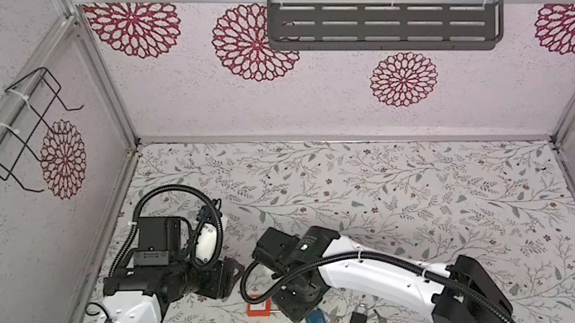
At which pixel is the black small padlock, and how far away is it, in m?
(359, 321), 0.915 m
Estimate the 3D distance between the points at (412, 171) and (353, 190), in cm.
17.0
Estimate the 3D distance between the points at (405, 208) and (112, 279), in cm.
69.5
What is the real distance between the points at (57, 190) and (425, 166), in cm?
85.5
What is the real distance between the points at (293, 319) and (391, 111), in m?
0.66
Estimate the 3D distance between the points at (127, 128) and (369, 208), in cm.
68.0
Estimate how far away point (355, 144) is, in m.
1.24
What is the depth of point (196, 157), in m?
1.20
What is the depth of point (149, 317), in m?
0.56
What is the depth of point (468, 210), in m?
1.10
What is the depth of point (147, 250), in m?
0.65
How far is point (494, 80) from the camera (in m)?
1.15
